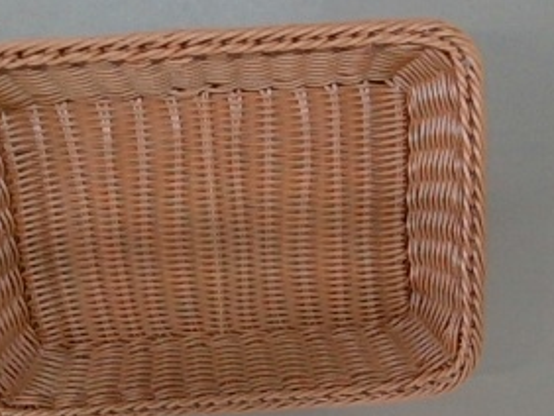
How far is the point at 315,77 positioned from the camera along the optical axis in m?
0.506

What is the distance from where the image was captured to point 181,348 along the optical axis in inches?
21.05

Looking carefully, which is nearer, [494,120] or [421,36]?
[421,36]

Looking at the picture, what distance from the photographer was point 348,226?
537 millimetres

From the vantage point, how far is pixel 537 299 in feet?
1.860

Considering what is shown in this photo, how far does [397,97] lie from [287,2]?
3.78 inches

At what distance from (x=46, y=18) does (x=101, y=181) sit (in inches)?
4.37

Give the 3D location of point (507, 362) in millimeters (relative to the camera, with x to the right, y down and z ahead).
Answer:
(175, 118, 574)

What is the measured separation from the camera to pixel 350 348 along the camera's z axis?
53.3 cm

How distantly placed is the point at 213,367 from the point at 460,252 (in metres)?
0.183

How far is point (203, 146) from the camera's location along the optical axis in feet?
1.703

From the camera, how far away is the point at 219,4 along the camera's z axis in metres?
0.512

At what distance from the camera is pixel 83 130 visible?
51.1cm

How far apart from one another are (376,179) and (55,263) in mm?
230

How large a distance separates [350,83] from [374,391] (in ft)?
0.674

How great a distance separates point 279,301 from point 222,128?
5.05 inches

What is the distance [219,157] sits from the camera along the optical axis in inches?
20.53

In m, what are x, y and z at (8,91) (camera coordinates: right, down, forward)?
(-0.169, -0.073, 0.483)

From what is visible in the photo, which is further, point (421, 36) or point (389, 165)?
point (389, 165)

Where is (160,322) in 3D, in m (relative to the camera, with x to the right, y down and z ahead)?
(-0.084, 0.083, 0.540)
